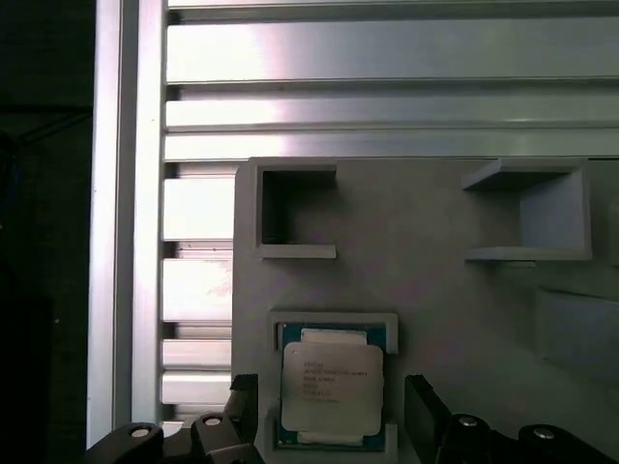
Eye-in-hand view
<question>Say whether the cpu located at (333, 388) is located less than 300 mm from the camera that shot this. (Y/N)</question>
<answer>Y</answer>
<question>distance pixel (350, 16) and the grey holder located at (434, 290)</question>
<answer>roughly 143 mm</answer>
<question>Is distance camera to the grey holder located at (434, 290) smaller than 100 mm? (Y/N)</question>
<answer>N</answer>
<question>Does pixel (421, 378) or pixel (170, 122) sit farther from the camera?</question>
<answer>pixel (170, 122)</answer>
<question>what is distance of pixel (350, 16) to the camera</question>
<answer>roughly 195 mm</answer>
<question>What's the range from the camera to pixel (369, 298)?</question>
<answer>roughly 180 mm</answer>
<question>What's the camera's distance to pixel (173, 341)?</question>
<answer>roughly 190 mm</answer>
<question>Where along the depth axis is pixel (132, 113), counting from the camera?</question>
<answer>roughly 196 mm</answer>
